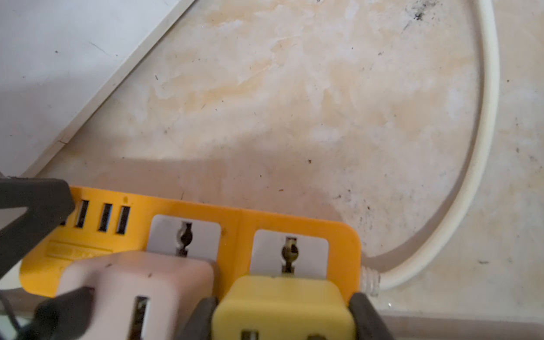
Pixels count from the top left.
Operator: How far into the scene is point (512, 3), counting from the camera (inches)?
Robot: It's 6.8 in away.
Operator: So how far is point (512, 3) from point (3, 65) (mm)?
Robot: Roughly 323 mm.
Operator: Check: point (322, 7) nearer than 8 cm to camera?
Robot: nope
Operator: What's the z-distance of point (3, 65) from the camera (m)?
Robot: It's 0.188 m away.
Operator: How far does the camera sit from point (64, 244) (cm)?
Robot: Depth: 14.6 cm.
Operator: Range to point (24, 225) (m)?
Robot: Looks like 0.129 m.
